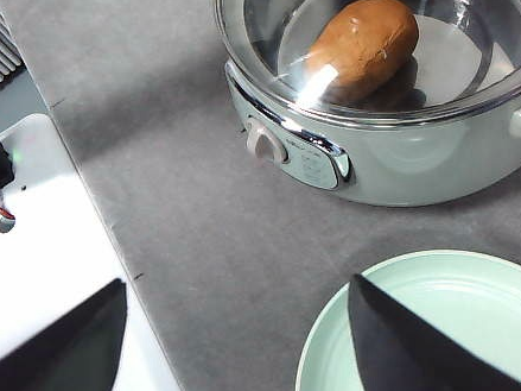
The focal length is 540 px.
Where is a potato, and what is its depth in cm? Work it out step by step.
Pixel: (362, 46)
Endpoints: (328, 22), (387, 81)
Span in the image = √((387 − 328)² + (81 − 22)²) = 83 px
True span ≈ 6.0 cm
Depth = focal length × true span ÷ span in the image = 540 × 6.0 ÷ 83 = 39.0 cm
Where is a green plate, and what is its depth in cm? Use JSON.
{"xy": [501, 325], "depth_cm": 35.8}
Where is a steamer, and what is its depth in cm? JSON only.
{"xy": [404, 120], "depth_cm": 30.1}
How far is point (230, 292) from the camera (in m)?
0.426
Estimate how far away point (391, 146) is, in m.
0.320
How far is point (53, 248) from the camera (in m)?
0.489
